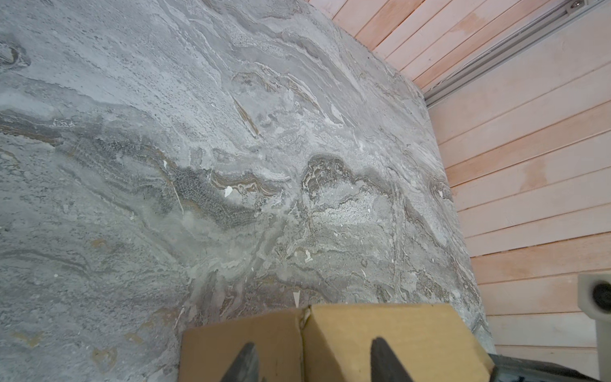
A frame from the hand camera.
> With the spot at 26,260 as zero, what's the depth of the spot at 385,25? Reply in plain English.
The extra depth of the spot at 385,25 over the spot at 26,260 is 41.9 centimetres.
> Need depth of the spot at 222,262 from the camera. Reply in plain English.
The range from the camera to the spot at 222,262 is 25.8 centimetres.
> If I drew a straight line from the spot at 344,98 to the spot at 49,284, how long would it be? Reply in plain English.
A string stretched from the spot at 344,98 to the spot at 49,284 would measure 44.7 centimetres.
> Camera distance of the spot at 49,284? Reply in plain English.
The spot at 49,284 sits 18.2 centimetres from the camera.
